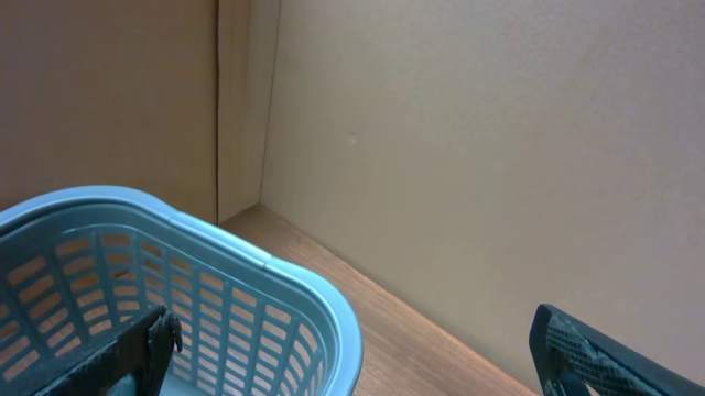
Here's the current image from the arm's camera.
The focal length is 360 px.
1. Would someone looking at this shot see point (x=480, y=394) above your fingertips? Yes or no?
No
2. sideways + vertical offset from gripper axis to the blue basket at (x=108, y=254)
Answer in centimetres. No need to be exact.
Left 25 centimetres, then down 14 centimetres
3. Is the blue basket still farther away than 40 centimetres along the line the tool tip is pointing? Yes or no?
No
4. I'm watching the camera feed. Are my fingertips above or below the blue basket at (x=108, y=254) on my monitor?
Below
